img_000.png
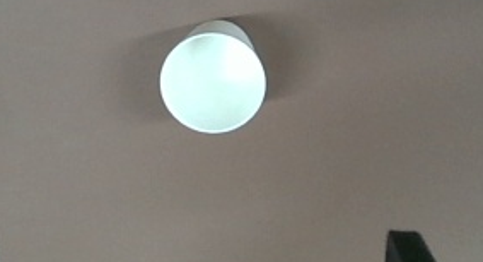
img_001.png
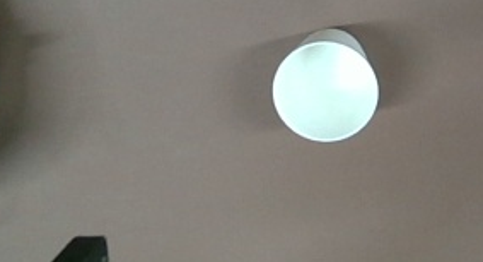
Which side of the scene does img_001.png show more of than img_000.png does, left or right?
Left
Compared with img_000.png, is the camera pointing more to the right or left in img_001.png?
Left
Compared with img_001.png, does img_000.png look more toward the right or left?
Right
